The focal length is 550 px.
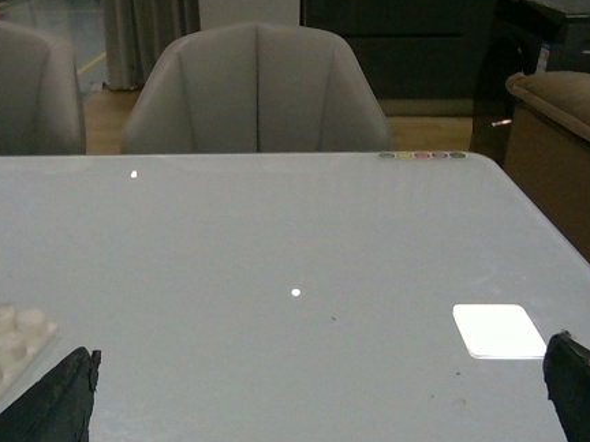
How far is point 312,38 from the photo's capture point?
1.007 metres

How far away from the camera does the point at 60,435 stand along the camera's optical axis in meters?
0.082

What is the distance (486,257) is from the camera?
2.075 ft

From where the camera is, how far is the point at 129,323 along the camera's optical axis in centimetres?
50.8

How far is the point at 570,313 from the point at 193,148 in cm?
67.8

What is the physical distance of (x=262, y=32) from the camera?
1.009 metres

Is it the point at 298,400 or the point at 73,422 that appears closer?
the point at 73,422

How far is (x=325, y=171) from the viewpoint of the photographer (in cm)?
83.7

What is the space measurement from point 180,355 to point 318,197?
1.147 ft

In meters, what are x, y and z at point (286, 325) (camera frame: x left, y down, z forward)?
(0.009, 0.099, 0.515)

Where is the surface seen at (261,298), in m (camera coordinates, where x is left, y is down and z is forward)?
(0.035, 0.079, 0.551)

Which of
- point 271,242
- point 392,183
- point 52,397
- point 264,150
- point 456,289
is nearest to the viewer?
point 52,397

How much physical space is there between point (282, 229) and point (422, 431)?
0.325 meters

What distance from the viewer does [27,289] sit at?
549mm

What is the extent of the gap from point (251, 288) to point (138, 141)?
46.8cm

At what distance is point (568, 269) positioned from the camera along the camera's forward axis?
614 millimetres

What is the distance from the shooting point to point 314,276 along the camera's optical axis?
1.933 feet

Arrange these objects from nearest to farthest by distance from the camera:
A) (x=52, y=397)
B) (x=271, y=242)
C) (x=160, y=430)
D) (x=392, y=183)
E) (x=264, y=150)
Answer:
1. (x=52, y=397)
2. (x=160, y=430)
3. (x=271, y=242)
4. (x=392, y=183)
5. (x=264, y=150)

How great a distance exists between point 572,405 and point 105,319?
18.87 inches

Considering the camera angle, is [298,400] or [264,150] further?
[264,150]

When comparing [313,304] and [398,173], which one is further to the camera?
[398,173]

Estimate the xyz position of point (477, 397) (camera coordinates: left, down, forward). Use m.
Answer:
(-0.145, 0.142, 0.443)

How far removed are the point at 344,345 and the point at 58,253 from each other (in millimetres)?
353
